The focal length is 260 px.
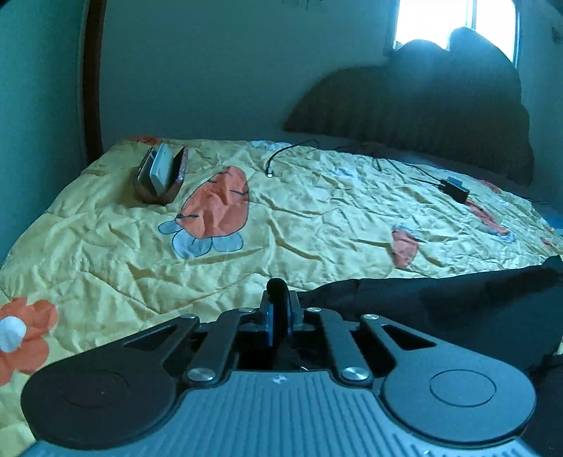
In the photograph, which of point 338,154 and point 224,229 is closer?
point 224,229

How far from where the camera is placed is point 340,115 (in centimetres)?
93.3

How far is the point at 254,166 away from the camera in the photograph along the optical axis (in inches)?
18.84

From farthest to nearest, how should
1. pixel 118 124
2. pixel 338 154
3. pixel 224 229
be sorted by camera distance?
1. pixel 118 124
2. pixel 338 154
3. pixel 224 229

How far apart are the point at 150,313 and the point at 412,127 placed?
120.1 cm

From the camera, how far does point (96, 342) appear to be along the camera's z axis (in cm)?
14.6

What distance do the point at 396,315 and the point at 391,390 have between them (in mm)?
164

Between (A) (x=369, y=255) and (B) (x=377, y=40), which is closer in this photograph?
(A) (x=369, y=255)

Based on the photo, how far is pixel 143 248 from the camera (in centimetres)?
24.2

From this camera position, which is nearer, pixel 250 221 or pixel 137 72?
pixel 250 221

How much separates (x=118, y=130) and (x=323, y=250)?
3.108ft

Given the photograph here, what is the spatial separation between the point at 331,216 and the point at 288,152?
0.876ft

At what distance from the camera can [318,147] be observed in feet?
3.253

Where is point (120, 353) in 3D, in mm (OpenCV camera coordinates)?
(-46, 35, 61)

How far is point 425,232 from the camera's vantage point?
1.193 feet

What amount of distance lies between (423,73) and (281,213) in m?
1.059

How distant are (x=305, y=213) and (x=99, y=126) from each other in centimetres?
93.4

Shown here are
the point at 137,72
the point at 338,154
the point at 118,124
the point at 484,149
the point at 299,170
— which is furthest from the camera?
the point at 484,149

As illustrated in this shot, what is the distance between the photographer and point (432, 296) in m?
0.212

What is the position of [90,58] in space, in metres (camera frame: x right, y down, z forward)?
(-0.680, -0.630, 0.600)

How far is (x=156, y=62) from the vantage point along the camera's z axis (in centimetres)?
71.8

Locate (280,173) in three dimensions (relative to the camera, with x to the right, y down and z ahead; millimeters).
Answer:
(2, -106, 462)

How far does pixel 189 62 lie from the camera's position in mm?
751
